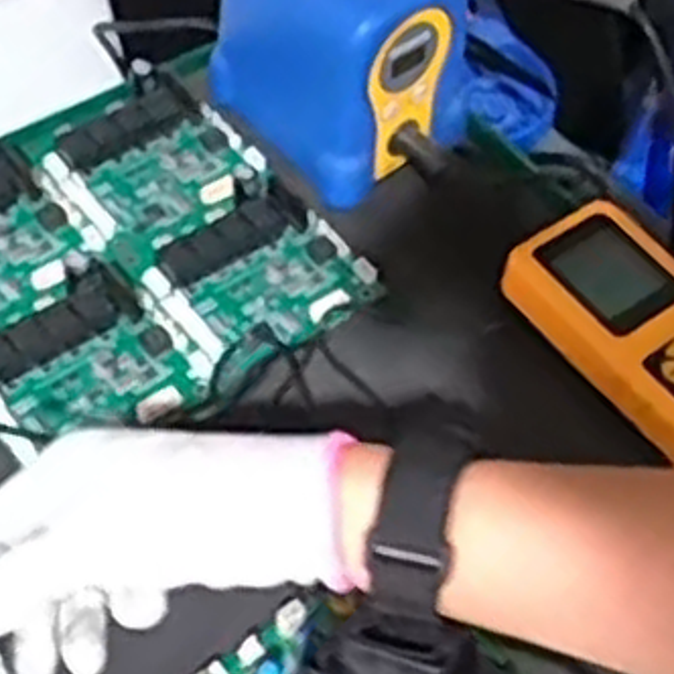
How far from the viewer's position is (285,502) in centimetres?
41.7

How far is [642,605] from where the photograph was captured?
1.203 ft

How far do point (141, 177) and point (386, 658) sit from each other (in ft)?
1.114

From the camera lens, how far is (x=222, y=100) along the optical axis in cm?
69.1

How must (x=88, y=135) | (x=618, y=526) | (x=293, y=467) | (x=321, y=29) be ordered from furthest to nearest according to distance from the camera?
(x=88, y=135) → (x=321, y=29) → (x=293, y=467) → (x=618, y=526)

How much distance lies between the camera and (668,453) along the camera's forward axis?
0.569 meters

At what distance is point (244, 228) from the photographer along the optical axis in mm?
631

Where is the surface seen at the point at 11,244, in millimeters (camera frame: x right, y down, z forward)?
(-153, -44, 629)

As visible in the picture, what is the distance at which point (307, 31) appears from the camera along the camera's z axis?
598mm

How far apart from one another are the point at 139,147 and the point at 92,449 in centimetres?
27.2

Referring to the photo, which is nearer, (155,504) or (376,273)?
(155,504)

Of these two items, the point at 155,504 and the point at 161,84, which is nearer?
the point at 155,504

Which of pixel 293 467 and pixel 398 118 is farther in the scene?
pixel 398 118

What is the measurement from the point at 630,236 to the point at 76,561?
31.5 centimetres

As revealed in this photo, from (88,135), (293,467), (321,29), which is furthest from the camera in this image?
(88,135)

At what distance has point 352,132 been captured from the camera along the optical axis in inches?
24.36

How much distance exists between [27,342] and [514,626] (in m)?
0.280

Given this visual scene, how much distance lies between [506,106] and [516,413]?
223 millimetres

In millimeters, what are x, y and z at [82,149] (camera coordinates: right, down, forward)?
(-126, -93, 661)

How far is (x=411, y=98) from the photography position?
2.072 ft

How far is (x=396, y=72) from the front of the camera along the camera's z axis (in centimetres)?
61.6

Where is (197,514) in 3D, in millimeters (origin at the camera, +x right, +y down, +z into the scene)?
(-44, 57, 423)

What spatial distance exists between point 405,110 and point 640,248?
0.130 meters
